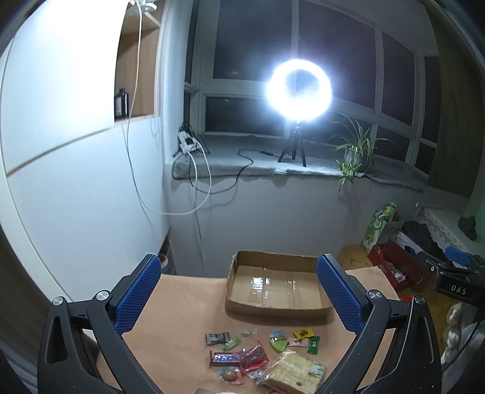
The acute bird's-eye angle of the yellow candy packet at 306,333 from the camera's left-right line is 6 deg.
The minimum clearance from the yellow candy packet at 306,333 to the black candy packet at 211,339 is 14.1 cm.
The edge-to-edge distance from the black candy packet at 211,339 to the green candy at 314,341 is 17.0 cm.
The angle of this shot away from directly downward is 63 deg.
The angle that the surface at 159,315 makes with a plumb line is 90 deg.
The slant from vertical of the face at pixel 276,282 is 89 deg.
